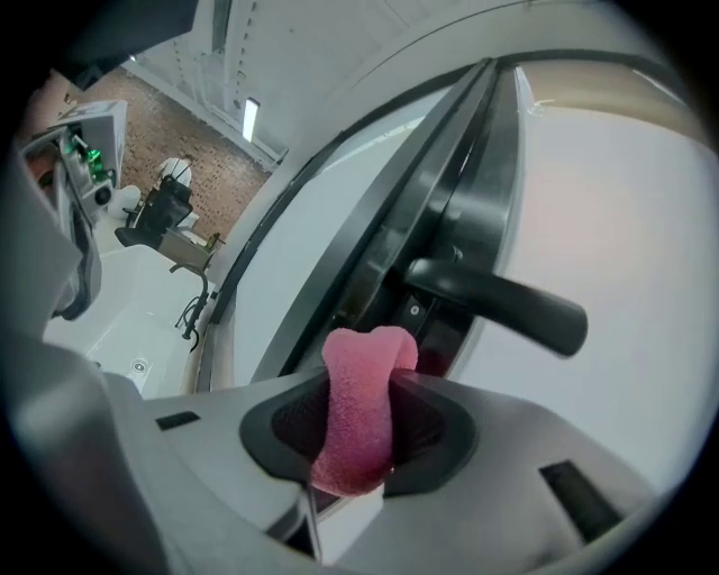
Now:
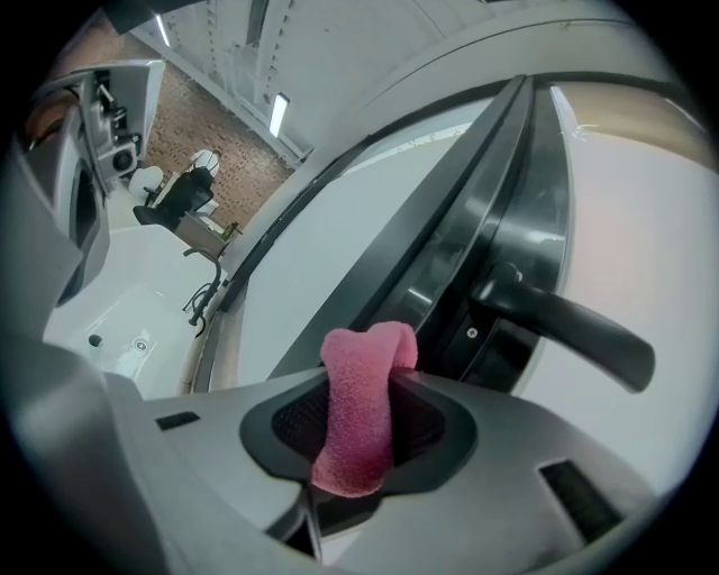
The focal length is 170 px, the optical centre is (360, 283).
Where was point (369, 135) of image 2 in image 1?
[341, 131]
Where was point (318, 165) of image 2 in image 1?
[294, 166]
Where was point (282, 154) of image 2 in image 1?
[258, 158]
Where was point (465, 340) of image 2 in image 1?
[413, 318]
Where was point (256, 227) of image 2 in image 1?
[239, 235]
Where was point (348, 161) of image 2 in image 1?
[324, 159]
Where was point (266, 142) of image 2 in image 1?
[241, 147]
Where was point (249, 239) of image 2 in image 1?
[233, 248]
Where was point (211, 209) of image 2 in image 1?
[192, 222]
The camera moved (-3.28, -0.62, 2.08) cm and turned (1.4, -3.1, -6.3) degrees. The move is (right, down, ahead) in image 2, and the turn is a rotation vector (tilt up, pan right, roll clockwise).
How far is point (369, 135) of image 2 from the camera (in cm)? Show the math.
Same point in image 1: (341, 131)
Lens distortion: too large to triangulate
Depth by eye ~ 161.3 cm
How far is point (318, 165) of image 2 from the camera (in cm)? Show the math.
Same point in image 1: (294, 166)
Lens distortion: too large to triangulate
Depth by eye ~ 244.7 cm
